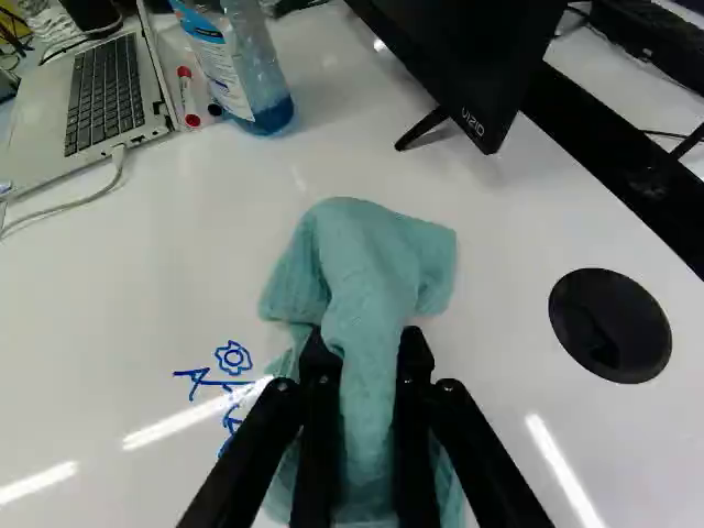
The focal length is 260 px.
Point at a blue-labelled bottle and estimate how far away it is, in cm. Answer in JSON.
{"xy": [233, 46], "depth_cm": 22.8}
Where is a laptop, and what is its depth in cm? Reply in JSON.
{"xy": [94, 99], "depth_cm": 34.6}
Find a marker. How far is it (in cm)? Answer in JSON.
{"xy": [191, 118], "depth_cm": 31.6}
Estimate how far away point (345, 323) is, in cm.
12.7
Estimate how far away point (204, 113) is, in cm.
32.5
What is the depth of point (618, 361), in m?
0.186
